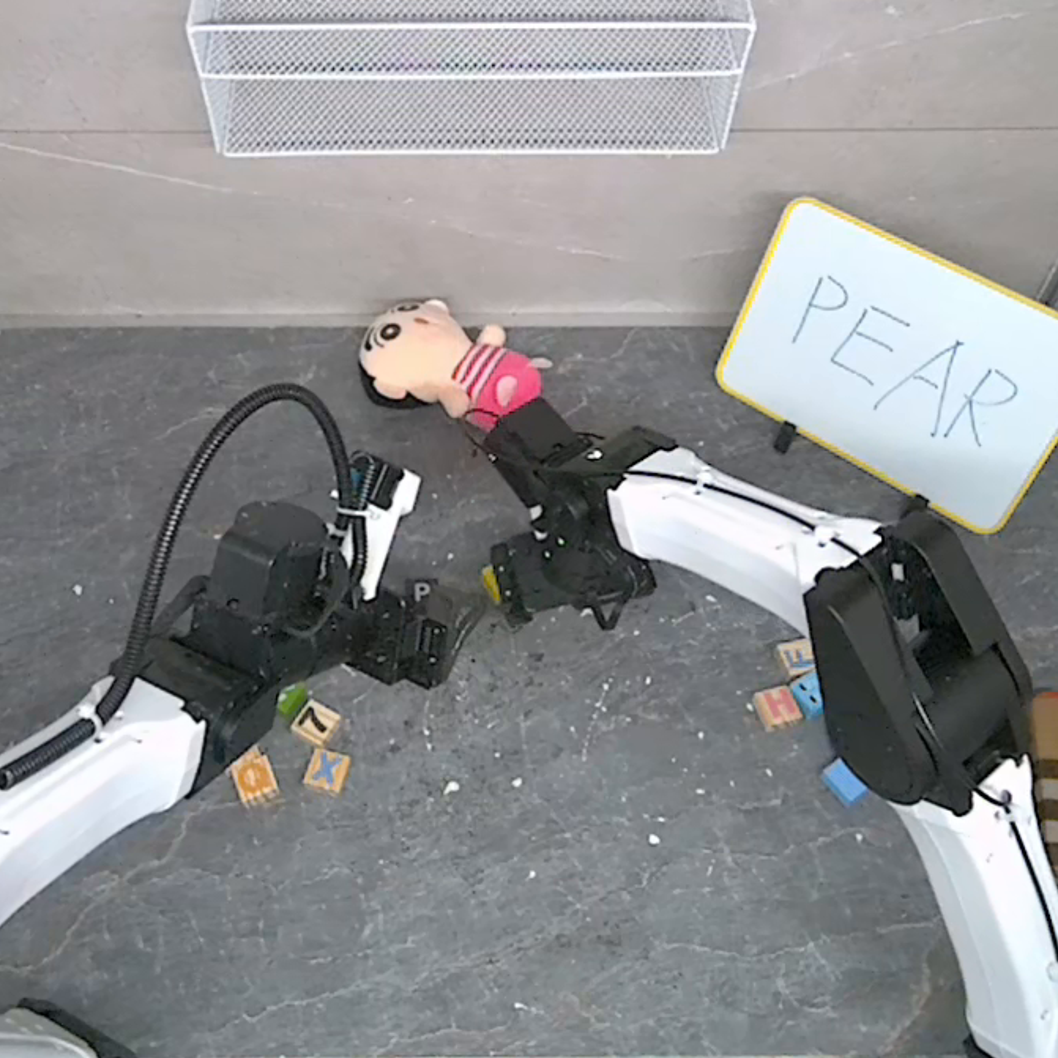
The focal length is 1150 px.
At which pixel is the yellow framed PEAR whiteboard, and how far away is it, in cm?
(965, 394), 101.9 cm
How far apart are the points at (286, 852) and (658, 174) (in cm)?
70.3
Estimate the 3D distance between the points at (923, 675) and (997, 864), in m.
0.113
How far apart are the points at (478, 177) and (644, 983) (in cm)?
71.8
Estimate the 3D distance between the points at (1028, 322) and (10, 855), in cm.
87.0
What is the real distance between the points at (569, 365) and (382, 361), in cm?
20.8
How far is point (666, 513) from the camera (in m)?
0.706
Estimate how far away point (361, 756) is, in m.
0.926
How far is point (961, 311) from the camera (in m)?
0.996
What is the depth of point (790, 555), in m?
0.625
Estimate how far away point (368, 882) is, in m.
0.866
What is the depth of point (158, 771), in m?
0.587
